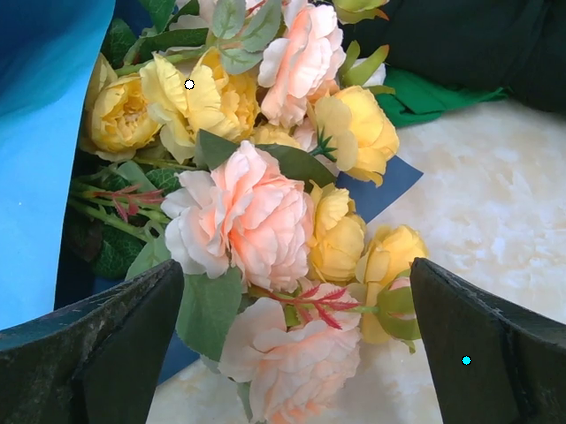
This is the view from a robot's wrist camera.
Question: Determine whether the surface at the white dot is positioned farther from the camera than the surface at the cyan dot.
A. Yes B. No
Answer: A.

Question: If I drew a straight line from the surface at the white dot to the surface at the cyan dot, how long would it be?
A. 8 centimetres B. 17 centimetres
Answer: B.

